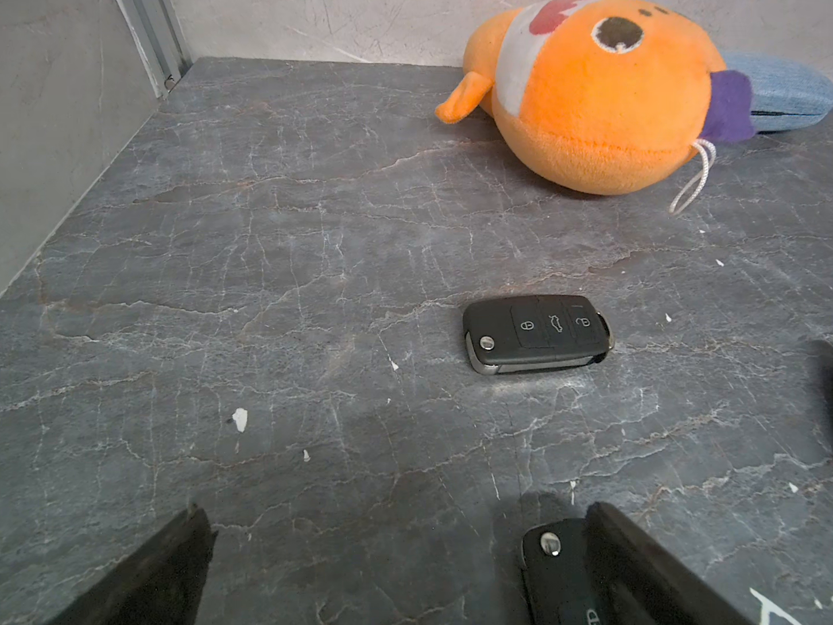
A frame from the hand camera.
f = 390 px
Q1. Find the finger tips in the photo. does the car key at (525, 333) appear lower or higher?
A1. higher

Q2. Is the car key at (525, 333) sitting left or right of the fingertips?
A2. right

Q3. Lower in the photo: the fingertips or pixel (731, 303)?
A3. the fingertips

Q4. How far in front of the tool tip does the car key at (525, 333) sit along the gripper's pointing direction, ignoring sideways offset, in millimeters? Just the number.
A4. 89

